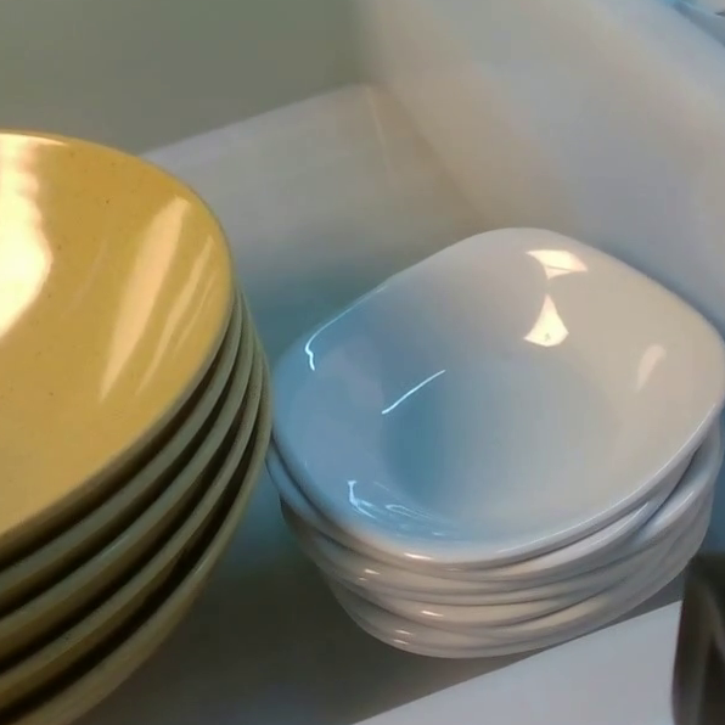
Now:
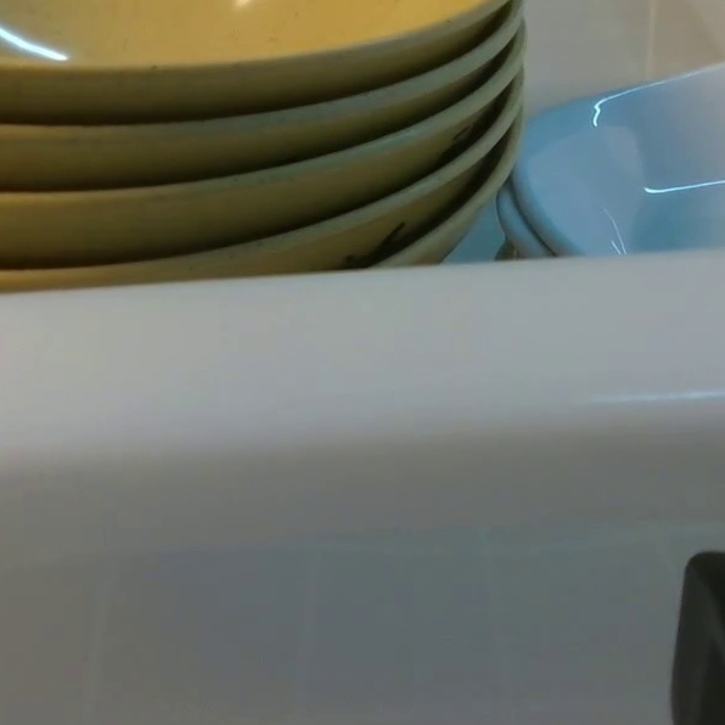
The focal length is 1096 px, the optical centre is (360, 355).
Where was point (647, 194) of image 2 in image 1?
[387, 413]
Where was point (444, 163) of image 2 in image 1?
[202, 497]
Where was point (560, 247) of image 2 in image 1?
[322, 495]
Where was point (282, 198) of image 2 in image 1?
[73, 600]
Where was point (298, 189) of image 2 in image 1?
[84, 588]
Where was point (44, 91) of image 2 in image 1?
out of view
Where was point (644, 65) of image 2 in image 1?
[376, 184]
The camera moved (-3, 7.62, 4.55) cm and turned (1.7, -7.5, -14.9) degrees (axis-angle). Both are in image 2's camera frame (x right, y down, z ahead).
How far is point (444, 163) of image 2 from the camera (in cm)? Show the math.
Same point in image 1: (202, 497)
Lens distortion: small
With the camera's turn undone = (202, 497) rotated by (-1.7, 7.5, 14.9) degrees = (310, 501)
Shift in y = 501 - 163 = 338 px
Pixels from centre = 501 - 355 = 146 px
Depth = (focal length × move down - pixels from centre × move ahead) / shift = (1096 × 7.62 - 146 × 4.55) / 338 = (8351.52 - 664.3) / 338 = 7687.22 / 338 = 22.7 cm
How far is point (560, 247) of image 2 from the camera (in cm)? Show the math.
Same point in image 1: (322, 495)
Lens distortion: small
With the camera's turn undone = (322, 495) rotated by (-1.7, 7.5, 14.9) degrees = (425, 532)
Shift in y = 532 - 247 = 285 px
Pixels from centre = 532 - 355 = 177 px
Depth = (focal length × move down - pixels from centre × move ahead) / shift = (1096 × 7.62 - 177 × 4.55) / 285 = (8351.52 - 805.35) / 285 = 7546.17 / 285 = 26.5 cm
